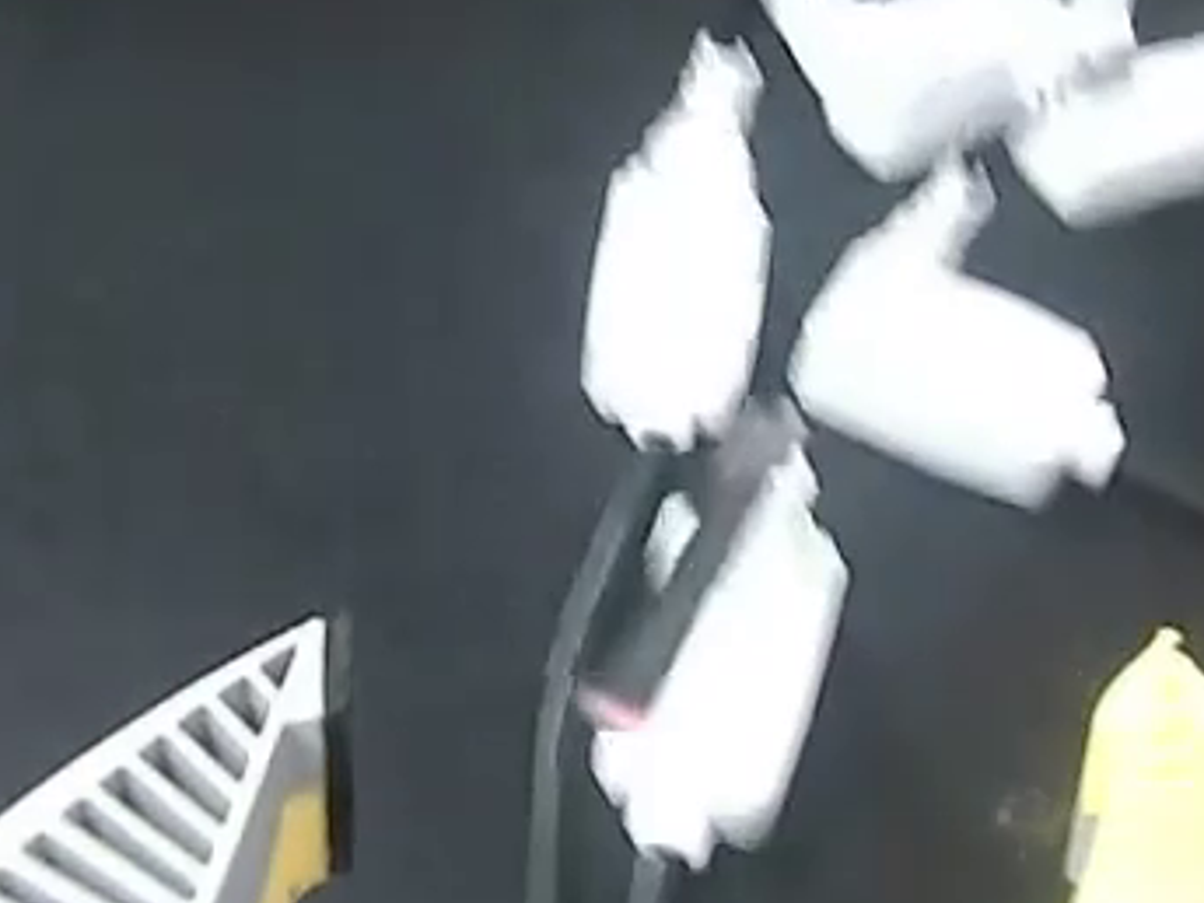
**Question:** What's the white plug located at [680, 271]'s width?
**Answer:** about 3.1 centimeters

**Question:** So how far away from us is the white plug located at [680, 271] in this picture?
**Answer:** about 28.8 centimeters

